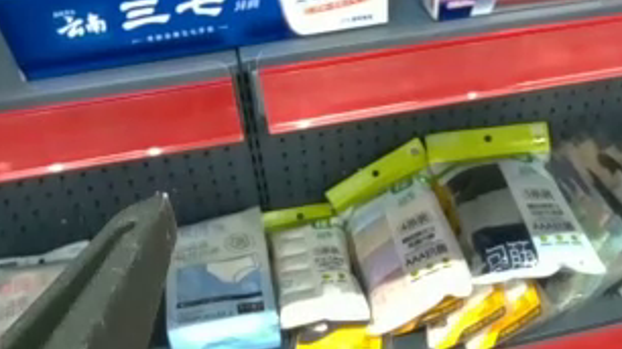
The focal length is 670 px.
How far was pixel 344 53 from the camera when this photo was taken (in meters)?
0.420

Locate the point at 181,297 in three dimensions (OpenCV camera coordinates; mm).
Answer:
(-144, 138, 744)

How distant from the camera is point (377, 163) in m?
0.828

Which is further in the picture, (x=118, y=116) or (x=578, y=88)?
(x=578, y=88)

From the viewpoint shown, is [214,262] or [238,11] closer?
[238,11]

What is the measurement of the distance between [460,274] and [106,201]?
0.433 metres

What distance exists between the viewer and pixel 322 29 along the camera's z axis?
1.419 feet

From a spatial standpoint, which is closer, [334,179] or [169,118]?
[169,118]

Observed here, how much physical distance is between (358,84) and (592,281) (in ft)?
1.314

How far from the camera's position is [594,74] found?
44.0 centimetres

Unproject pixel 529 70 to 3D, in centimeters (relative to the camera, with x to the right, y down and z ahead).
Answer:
(14.0, -6.7, 43.3)

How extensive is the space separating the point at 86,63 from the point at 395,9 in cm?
19.6

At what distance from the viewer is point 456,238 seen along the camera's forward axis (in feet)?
2.408

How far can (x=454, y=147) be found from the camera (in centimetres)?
81.7

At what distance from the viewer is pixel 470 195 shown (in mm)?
750

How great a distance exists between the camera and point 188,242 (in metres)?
0.804

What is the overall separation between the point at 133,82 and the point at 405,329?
431 mm

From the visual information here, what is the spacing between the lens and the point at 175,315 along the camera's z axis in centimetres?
72.6

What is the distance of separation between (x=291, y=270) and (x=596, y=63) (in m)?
0.432

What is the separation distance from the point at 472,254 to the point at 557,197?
131mm

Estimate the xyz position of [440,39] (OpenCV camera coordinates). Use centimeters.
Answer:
(8.0, -8.3, 42.4)
